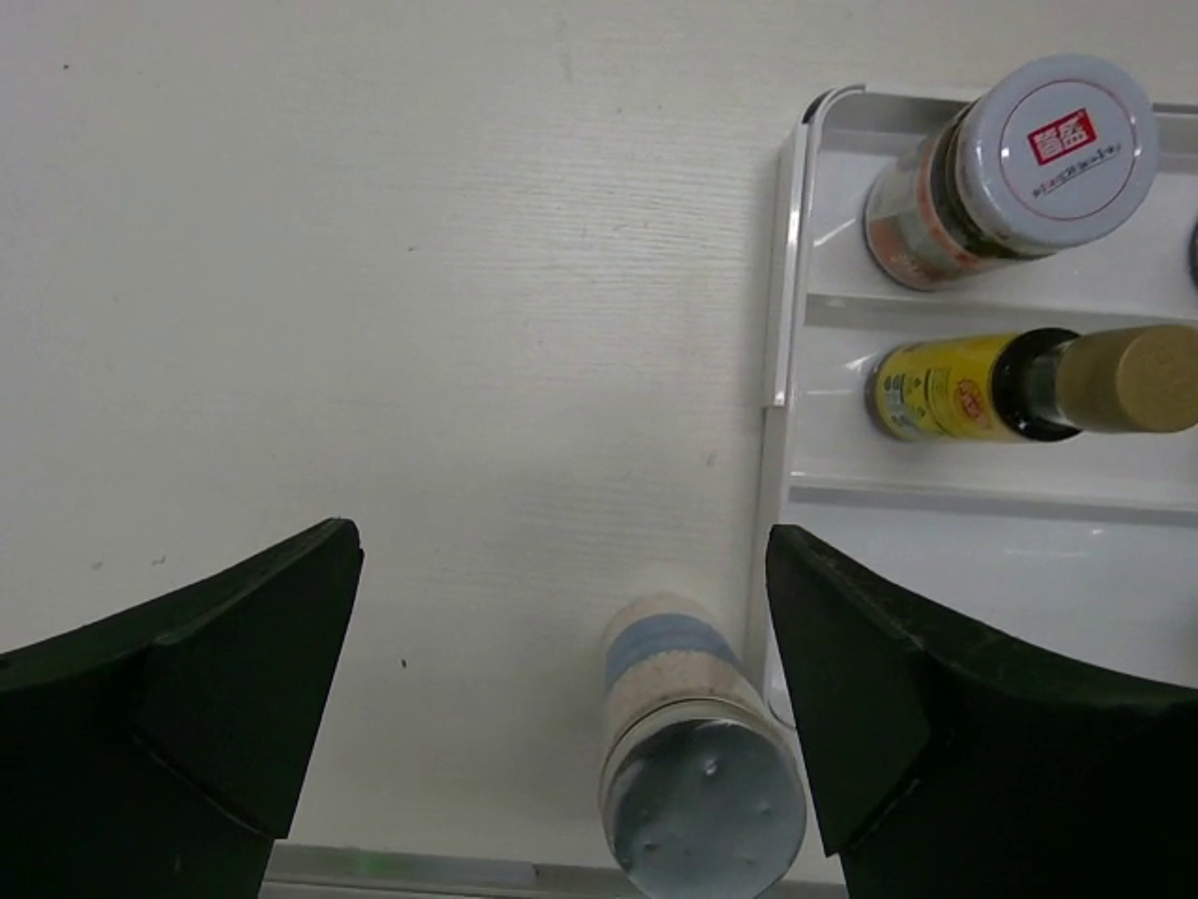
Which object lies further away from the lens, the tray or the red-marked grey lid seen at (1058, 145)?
the tray
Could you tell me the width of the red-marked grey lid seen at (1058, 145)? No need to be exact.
63 mm
